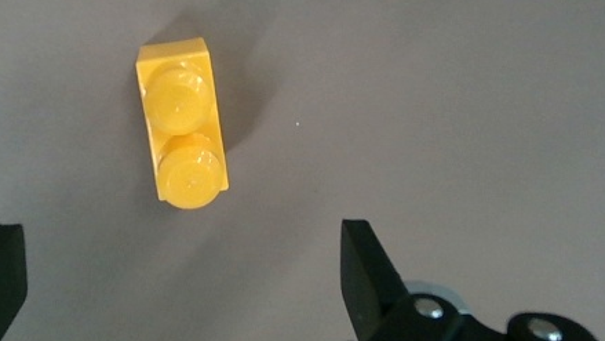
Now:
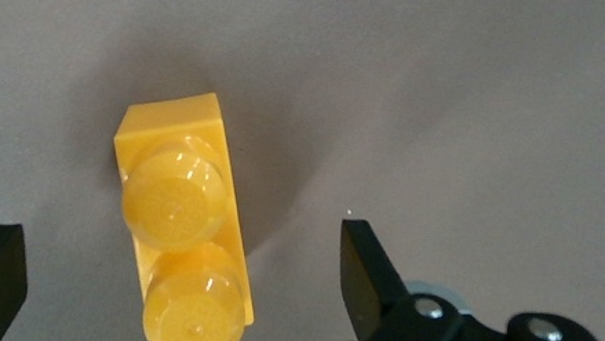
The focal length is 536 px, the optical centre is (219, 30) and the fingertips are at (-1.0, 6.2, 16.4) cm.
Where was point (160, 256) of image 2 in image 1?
[166, 141]
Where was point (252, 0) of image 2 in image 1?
out of view
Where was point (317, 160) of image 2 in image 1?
[275, 87]
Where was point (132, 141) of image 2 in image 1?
[148, 65]
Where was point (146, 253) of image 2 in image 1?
[157, 137]
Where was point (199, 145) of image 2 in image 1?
[193, 68]
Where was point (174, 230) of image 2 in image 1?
[178, 119]
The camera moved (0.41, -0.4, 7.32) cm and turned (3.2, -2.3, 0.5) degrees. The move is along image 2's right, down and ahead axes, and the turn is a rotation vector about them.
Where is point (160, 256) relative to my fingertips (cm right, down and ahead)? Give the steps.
Same point in image 1: (166, 141)
Lens distortion: small
With the camera's turn undone = (166, 141) rotated by (-3.2, 2.3, -0.5) degrees = (188, 173)
Parallax in y = 173 - 256 = -83 px
Pixels from centre = 173 - 30 = 143 px
Depth = (focal length * move down - pixels from centre * move ahead) / parallax = (536 * (-0.4) - 143 * 7.32) / (-83) = (-214.4 - 1046.76) / (-83) = -1261.16 / (-83) = 15.2 cm
Right of the camera = (x - centre x) * depth / focal length = (160 - 219) * 15.2 / 536 = -1.7 cm
Down from the camera = (y - centre y) * depth / focal length = (256 - 30) * 15.2 / 536 = 6.4 cm
From the fingertips = (right, down, depth) - fingertips = (-1.7, 6.4, 15.2) - (-1.0, 6.2, 16.4) = (-0.7, 0.2, -1.2) cm
Between the fingers? yes
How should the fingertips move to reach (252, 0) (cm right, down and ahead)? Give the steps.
Same point in image 1: out of view, so can't triangulate
Depth by eye: about 18.5 cm
Right of the camera = (x - centre x) * depth / focal length = (252 - 219) * 18.5 / 536 = 1.1 cm
Down from the camera = (y - centre y) * depth / focal length = (0 - 30) * 18.5 / 536 = -1.0 cm
From the fingertips = (right, down, depth) - fingertips = (1.1, -1.0, 18.5) - (-1.0, 6.2, 16.4) = (2.1, -7.2, 2.1) cm
Between the fingers? no
